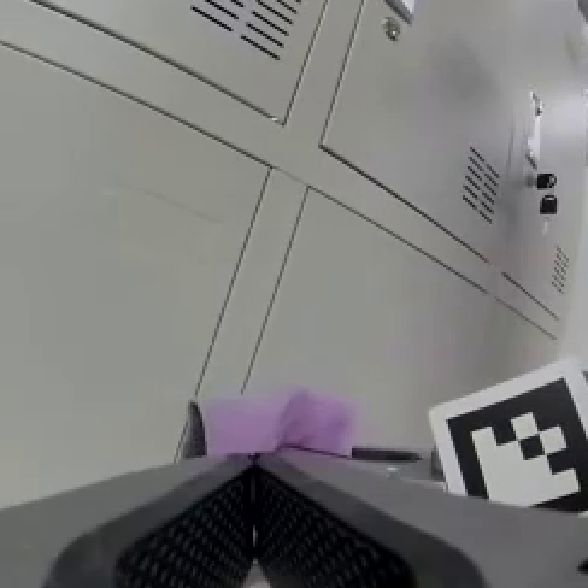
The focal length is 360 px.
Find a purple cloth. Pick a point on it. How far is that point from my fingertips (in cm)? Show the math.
Where the fingertips would meet: at (277, 433), depth: about 11.0 cm
Purple cloth: at (290, 420), depth: about 23.1 cm
Forward = object depth - fingertip depth = 23.1 - 11.0 = 12.1 cm
Right of the fingertips: about 1.7 cm
Down from the fingertips: about 5.0 cm
Distance = sqrt(forward^2 + right^2 + down^2) = sqrt(12.1^2 + 1.7^2 + 5.0^2) = 13.2 cm
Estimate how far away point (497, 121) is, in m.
0.36
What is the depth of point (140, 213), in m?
0.19
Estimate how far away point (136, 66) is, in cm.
18.5
